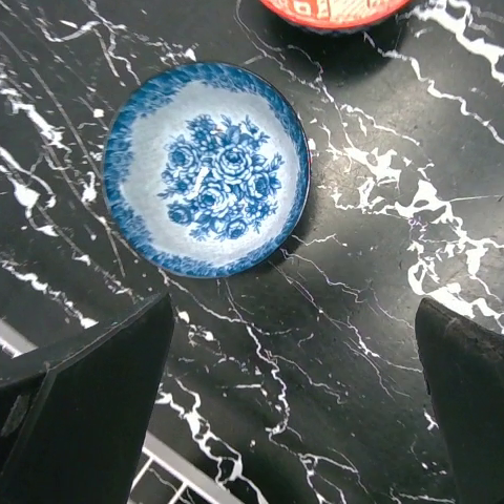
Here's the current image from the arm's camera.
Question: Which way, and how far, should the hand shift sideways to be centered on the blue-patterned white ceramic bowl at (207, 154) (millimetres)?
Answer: Something like 57 millimetres left.

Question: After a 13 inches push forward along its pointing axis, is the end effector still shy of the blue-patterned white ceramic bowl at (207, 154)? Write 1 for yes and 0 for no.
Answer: 0

